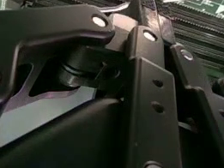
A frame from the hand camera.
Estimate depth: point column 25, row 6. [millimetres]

About 194 mm

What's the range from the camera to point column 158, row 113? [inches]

About 3.2 in

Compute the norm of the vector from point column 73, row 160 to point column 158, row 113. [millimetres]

About 23 mm

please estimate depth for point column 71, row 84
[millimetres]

About 109 mm

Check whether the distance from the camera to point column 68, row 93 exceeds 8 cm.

Yep

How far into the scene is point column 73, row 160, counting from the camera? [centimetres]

About 7.0 cm

